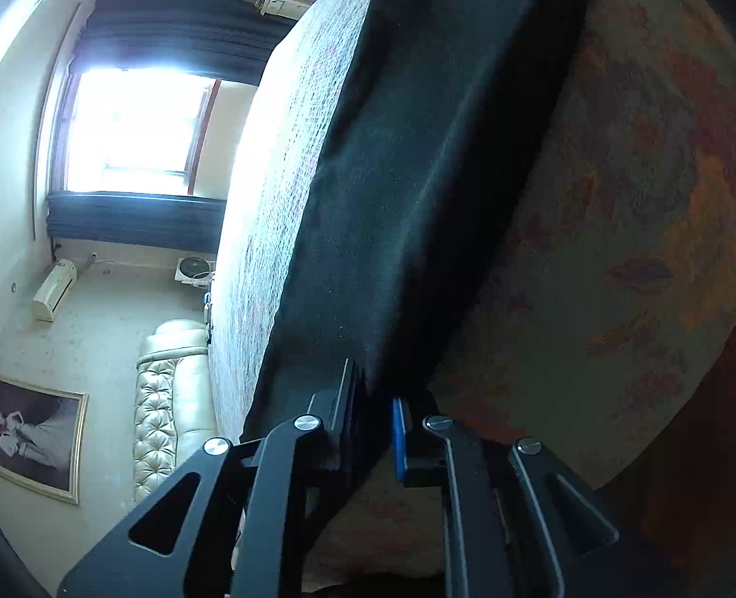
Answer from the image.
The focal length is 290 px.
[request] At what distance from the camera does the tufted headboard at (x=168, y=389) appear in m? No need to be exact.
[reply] ~1.5m
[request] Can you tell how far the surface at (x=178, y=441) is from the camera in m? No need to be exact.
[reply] ~1.3m
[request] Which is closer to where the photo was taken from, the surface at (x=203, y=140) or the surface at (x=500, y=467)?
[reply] the surface at (x=500, y=467)
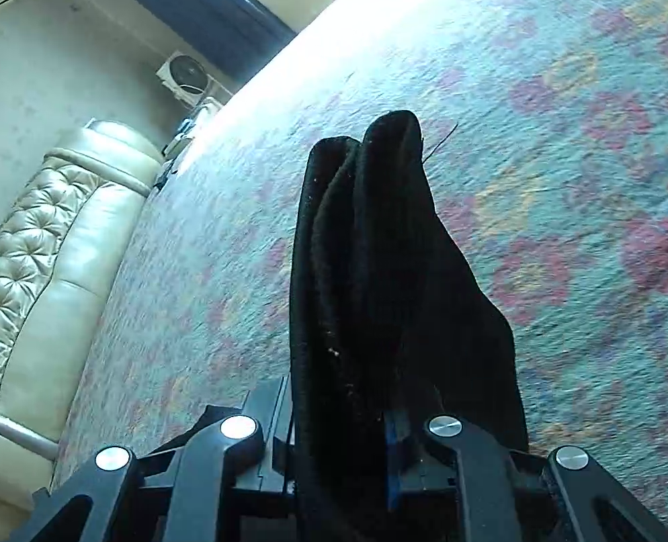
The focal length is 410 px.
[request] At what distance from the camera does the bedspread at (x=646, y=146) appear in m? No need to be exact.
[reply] ~0.3m
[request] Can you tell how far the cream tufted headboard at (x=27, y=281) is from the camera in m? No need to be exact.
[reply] ~1.4m
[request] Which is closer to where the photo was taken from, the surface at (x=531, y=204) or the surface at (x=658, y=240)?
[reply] the surface at (x=658, y=240)
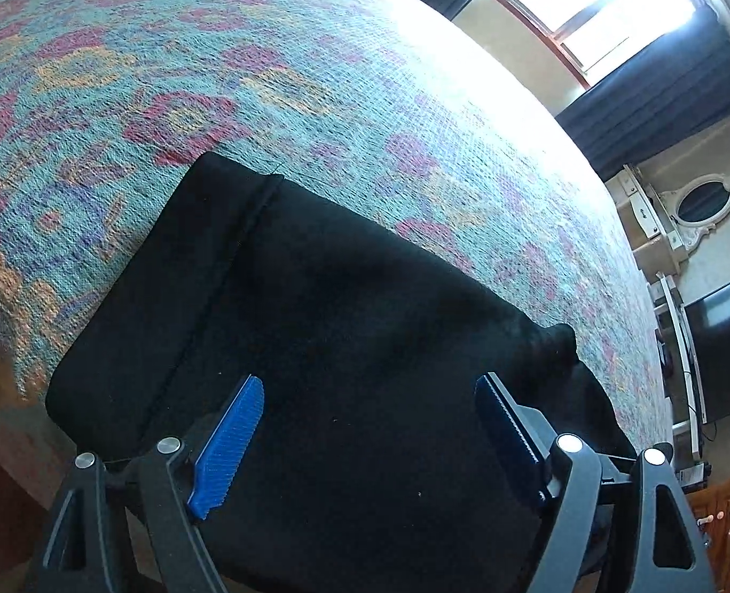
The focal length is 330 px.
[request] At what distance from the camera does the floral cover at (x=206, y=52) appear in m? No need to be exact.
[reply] ~0.2m
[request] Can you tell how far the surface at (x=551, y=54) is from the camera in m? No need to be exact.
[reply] ~2.0m
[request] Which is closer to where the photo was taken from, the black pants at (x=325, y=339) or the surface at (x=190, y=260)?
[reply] the surface at (x=190, y=260)
